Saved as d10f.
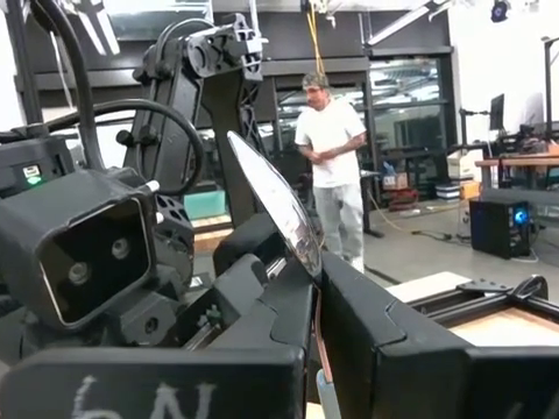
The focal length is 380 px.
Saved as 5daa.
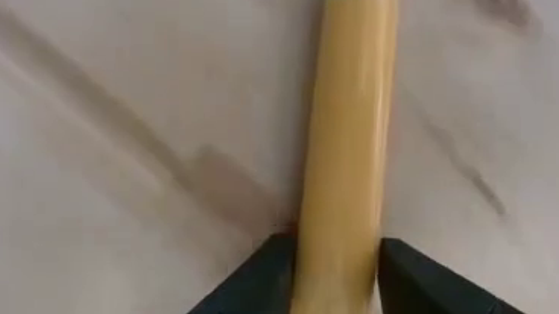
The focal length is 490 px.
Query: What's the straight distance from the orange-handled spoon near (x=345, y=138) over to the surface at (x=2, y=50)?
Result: about 0.2 ft
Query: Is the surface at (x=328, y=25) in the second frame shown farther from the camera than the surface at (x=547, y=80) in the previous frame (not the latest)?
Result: no
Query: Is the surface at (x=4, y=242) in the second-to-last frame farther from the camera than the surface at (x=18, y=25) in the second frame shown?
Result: yes
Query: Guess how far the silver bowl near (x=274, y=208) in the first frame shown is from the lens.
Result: about 0.3 ft
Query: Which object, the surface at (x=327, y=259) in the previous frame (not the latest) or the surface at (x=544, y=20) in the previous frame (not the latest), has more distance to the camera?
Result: the surface at (x=544, y=20) in the previous frame (not the latest)
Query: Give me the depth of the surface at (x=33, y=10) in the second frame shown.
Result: about 0.3 ft
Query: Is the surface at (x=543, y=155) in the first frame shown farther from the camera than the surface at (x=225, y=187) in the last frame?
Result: yes
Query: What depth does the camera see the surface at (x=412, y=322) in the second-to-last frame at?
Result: about 0.2 ft
